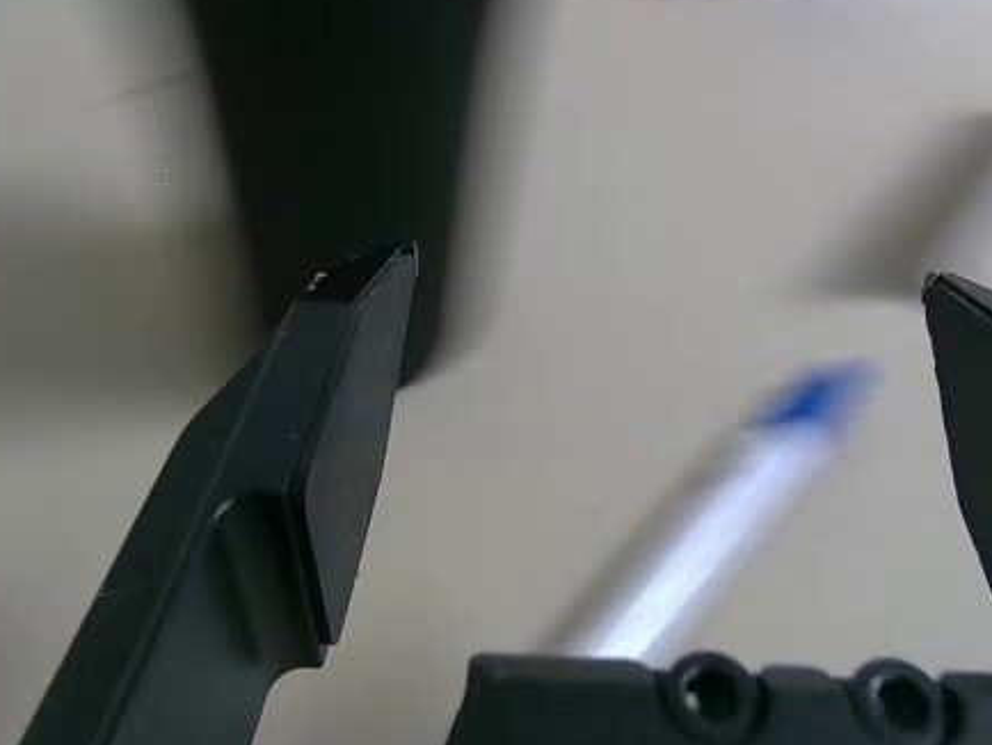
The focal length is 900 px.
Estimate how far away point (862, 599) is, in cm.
19.9
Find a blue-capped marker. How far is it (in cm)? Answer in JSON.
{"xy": [661, 588], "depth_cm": 18.5}
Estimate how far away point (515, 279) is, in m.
0.26
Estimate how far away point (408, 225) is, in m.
0.18
